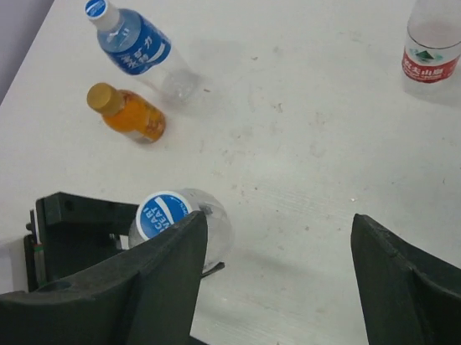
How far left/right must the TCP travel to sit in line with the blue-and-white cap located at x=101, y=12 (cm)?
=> Roughly 19.8 cm to the left.
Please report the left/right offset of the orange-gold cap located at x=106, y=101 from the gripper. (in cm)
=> 23.2 cm to the left, more or less.
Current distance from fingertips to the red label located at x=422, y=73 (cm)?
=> I estimate 37.2 cm.
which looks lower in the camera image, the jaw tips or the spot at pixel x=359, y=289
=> In the camera image, the spot at pixel x=359, y=289 appears lower than the jaw tips.
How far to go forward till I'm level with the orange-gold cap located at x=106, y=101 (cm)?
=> 29.7 cm more.
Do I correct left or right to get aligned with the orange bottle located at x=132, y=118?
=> Confirmed: left.
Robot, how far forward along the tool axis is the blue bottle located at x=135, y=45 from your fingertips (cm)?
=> The blue bottle located at x=135, y=45: 32.0 cm.
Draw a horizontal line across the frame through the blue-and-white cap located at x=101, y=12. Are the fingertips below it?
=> Yes.
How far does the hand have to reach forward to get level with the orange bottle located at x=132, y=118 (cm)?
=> Roughly 31.0 cm ahead of the tips.
